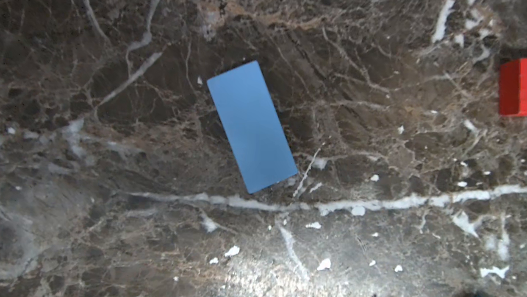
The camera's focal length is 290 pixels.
Q: Check the length of the flat light-blue block.
A: I'd put the flat light-blue block at 6.0 centimetres.
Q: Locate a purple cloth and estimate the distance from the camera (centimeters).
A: I can't see the purple cloth here.
